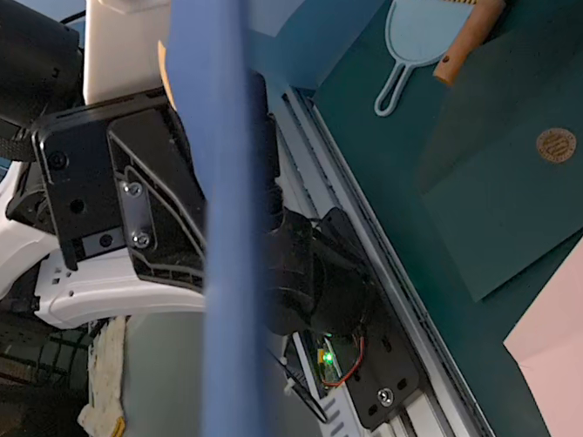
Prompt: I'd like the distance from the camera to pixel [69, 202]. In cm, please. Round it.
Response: 25 cm

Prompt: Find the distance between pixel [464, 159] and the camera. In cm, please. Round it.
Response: 54 cm

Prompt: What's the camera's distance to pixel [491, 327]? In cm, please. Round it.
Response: 48 cm

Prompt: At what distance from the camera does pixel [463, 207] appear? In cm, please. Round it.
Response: 53 cm

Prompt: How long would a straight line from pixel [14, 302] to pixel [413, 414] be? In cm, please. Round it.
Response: 36 cm

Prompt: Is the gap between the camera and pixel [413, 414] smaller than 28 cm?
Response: nope

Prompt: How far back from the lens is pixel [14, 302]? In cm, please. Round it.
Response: 52 cm

